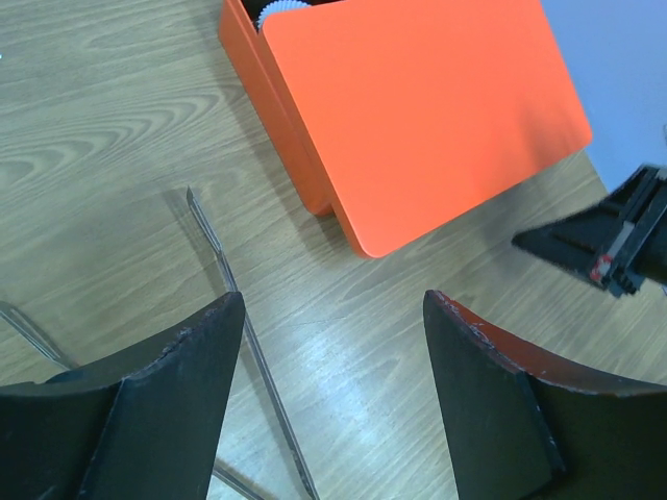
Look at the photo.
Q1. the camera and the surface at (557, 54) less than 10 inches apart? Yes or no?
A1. No

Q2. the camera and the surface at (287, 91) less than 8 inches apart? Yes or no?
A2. No

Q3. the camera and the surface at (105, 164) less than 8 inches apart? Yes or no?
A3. No

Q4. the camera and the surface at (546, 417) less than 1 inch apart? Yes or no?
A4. No

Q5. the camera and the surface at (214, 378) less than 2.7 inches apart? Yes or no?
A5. No

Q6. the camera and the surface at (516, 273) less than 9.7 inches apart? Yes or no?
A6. No

